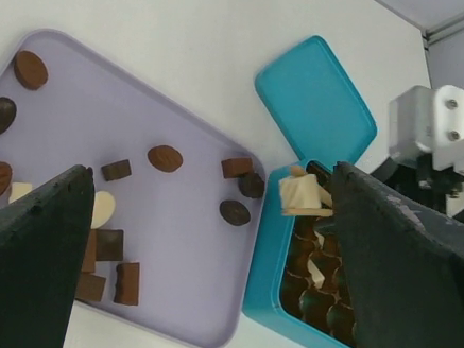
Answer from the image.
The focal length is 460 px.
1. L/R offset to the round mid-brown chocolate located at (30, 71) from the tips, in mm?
For the round mid-brown chocolate located at (30, 71): 163 millimeters left.
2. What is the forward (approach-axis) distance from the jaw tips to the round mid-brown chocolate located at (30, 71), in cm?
20.9 centimeters in the pointing direction.
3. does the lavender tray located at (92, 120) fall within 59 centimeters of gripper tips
yes
